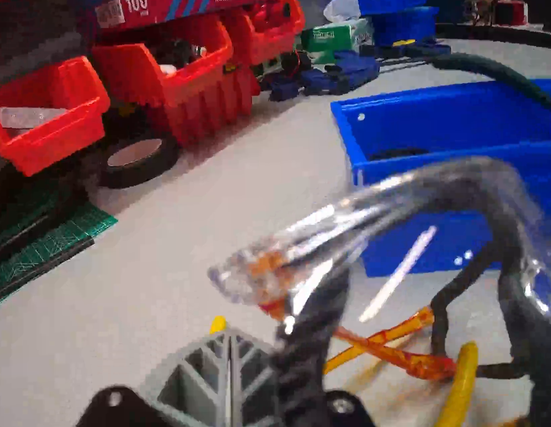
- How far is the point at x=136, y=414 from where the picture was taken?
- 6.4 centimeters
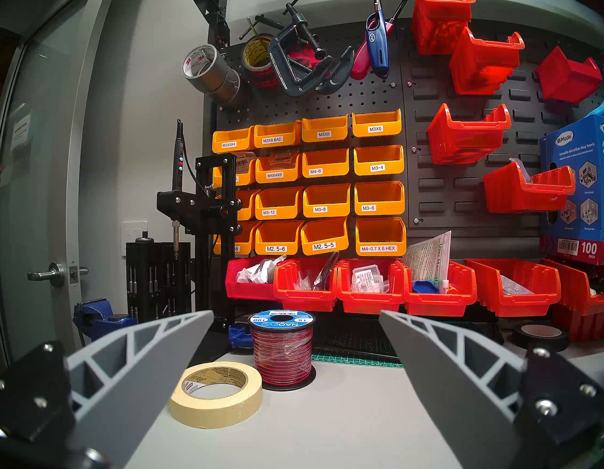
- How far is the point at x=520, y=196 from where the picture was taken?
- 37.2 centimeters
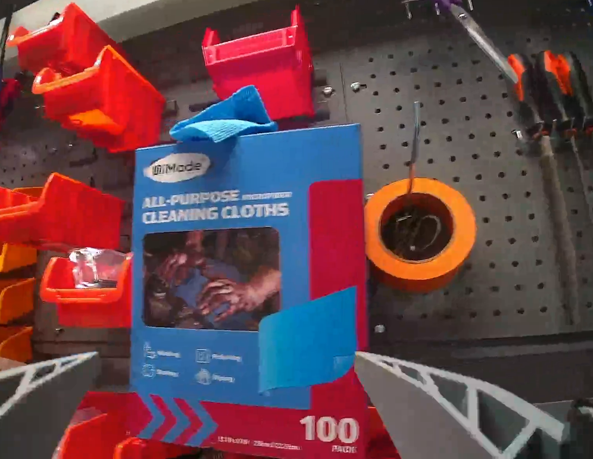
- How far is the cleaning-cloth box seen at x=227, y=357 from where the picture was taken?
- 26.2 centimeters
